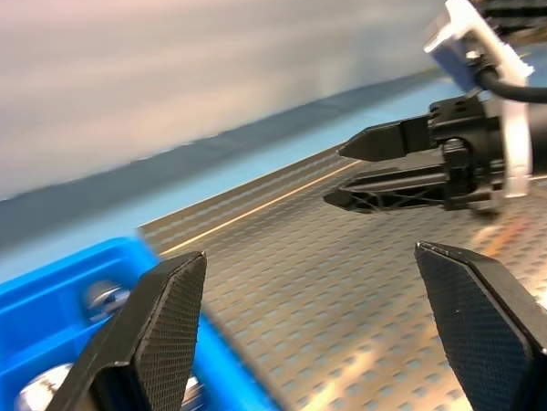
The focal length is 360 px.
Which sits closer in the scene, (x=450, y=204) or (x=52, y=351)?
(x=450, y=204)

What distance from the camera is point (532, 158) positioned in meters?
0.181

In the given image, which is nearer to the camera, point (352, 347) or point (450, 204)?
point (450, 204)

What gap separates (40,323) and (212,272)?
14.8 cm

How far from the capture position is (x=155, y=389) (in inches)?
2.58

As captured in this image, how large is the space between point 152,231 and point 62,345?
0.180 metres

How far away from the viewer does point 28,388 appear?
0.240 m

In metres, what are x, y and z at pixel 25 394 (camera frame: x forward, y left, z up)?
(0.239, 0.167, -0.127)

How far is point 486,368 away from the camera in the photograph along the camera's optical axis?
0.231ft

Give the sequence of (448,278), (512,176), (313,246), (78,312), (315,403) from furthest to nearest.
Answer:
1. (313,246)
2. (78,312)
3. (315,403)
4. (512,176)
5. (448,278)

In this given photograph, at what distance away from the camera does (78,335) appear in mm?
262

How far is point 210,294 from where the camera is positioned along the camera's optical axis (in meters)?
0.329

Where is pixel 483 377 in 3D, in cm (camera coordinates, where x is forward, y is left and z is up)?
(7.1, -4.3, -3.5)

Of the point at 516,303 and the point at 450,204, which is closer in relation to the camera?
the point at 516,303

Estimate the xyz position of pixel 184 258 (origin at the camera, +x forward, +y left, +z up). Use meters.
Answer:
(0.094, 0.023, -0.014)

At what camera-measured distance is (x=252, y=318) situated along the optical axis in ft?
0.986

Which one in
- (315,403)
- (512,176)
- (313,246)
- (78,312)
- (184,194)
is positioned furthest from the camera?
(184,194)

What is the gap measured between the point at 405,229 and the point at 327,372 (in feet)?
0.640

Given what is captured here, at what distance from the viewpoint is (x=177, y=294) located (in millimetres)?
80

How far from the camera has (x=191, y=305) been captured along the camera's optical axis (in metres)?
0.090

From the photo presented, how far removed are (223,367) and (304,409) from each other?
6.6 cm

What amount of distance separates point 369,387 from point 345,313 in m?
0.066

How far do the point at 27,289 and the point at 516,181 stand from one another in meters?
0.341
